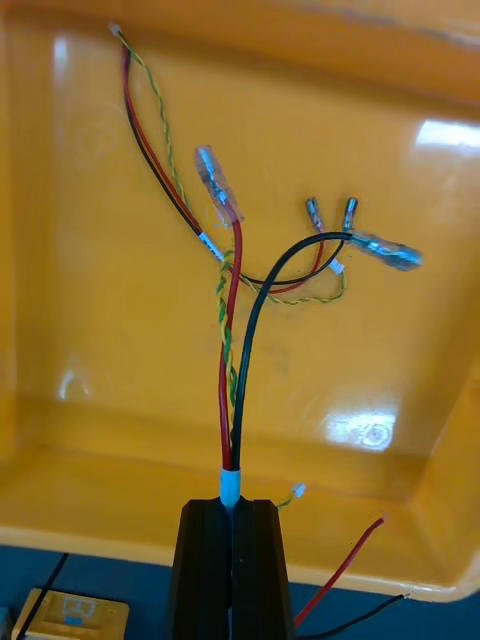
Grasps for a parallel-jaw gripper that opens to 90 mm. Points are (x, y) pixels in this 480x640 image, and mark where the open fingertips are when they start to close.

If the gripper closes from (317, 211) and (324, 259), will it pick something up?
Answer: Yes

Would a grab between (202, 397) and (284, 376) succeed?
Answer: No

